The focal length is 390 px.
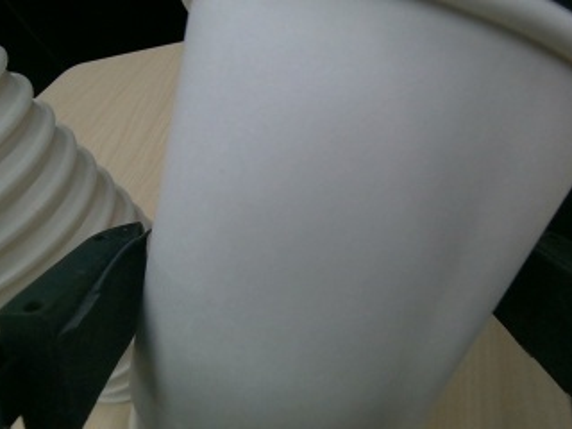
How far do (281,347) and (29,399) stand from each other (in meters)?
0.04

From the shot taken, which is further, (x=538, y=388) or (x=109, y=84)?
(x=109, y=84)

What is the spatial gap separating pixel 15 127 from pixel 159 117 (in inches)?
11.44

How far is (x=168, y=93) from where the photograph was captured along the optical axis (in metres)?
0.43

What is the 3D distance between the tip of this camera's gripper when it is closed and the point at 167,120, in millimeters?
323

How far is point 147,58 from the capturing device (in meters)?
0.53

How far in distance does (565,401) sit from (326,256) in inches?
6.06

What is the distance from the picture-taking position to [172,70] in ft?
1.55

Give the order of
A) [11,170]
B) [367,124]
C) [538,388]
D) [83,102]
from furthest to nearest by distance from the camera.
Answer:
[83,102] → [538,388] → [11,170] → [367,124]

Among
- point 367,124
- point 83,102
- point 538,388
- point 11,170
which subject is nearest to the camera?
point 367,124

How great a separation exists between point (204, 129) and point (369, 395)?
0.05 meters

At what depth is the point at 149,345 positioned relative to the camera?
0.08 metres

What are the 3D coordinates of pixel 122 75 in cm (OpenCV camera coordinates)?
(-21.9, -18.6, 51.2)

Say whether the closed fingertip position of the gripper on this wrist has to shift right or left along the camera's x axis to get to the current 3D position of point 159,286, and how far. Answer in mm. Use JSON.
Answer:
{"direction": "left", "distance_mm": 33}

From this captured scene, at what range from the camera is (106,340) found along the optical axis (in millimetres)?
70

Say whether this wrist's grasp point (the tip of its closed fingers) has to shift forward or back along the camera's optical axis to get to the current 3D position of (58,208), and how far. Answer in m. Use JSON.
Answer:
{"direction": "forward", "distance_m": 0.023}

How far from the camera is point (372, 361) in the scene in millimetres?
62

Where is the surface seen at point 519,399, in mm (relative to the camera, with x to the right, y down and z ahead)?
(93, 74, 155)

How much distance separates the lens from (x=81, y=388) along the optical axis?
0.07m

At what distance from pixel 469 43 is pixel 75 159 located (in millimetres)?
146

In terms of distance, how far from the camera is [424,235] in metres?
0.06

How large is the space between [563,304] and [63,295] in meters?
0.09

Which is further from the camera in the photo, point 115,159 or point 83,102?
point 83,102

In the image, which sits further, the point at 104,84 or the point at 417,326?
the point at 104,84

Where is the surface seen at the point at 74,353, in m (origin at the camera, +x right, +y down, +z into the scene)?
(-0.034, 0.023, 0.062)

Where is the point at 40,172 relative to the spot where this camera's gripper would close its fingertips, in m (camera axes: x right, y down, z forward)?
(-0.093, -0.021, 0.018)

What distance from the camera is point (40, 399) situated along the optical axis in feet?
0.20
